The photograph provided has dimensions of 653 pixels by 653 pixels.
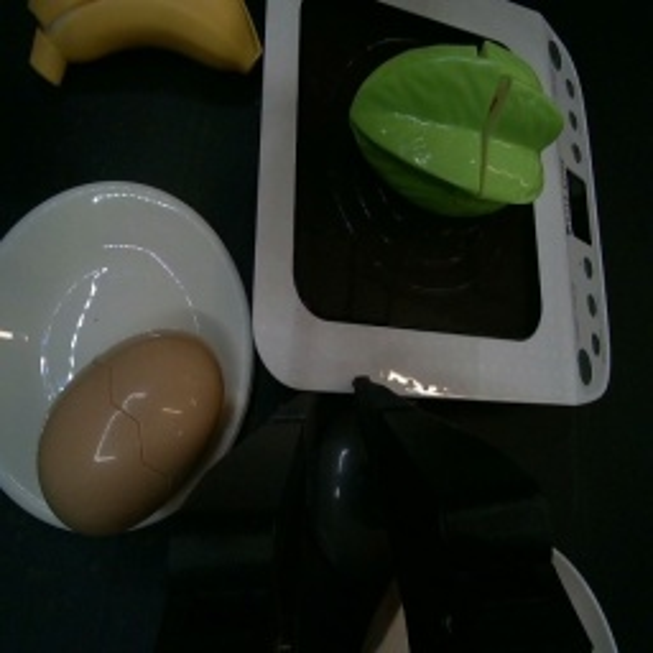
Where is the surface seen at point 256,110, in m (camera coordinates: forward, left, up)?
(0.189, 0.034, 0.078)

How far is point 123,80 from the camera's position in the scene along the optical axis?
0.175 m

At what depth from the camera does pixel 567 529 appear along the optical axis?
201 mm

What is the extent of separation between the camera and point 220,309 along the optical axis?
164 millimetres

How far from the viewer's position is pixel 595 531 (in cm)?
20.5

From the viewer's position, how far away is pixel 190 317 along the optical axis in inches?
6.39

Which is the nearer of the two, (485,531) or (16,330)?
(485,531)

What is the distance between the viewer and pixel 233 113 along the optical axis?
0.610ft

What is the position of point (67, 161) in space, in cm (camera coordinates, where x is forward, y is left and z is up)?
(16.5, 10.9, 5.2)

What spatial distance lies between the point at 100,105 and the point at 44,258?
5.8 centimetres

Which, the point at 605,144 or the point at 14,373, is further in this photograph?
the point at 605,144

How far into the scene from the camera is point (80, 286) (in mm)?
153

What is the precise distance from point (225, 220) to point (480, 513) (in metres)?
0.143

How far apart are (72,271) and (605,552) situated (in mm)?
268

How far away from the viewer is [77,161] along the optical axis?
0.166 m

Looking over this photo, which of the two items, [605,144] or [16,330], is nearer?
[16,330]

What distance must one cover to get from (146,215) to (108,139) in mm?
36
